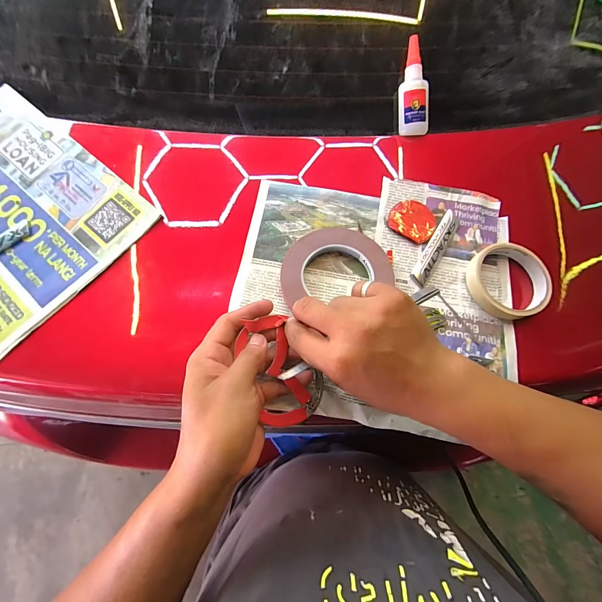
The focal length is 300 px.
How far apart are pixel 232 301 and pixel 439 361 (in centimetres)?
20.9

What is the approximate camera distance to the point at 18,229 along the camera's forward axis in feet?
1.208

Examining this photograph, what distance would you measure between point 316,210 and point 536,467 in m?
0.324

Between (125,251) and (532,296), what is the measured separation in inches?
19.44

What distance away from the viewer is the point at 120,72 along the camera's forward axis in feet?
1.353

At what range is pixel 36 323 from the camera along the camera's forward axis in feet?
1.086

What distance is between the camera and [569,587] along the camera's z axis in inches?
43.55

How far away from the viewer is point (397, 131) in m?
0.423

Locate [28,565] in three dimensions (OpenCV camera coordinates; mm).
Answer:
(-1062, 1031, 1174)

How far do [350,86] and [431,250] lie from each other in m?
0.257

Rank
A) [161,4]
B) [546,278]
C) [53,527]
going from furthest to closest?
[53,527], [161,4], [546,278]

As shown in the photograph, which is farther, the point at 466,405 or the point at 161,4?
the point at 161,4

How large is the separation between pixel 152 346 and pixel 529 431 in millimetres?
349

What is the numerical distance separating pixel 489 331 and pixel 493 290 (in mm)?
52

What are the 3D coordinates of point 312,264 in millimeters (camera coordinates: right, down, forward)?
(14, -43, 359)

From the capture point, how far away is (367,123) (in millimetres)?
430

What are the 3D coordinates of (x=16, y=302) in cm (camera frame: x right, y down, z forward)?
(-31.9, 0.2, 33.8)

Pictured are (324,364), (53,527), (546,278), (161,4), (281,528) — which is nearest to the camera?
(324,364)

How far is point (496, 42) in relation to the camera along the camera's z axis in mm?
420

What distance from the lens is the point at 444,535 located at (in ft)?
0.898

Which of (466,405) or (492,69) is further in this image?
(492,69)

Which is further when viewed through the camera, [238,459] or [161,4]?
[161,4]

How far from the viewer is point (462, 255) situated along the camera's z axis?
14.55 inches
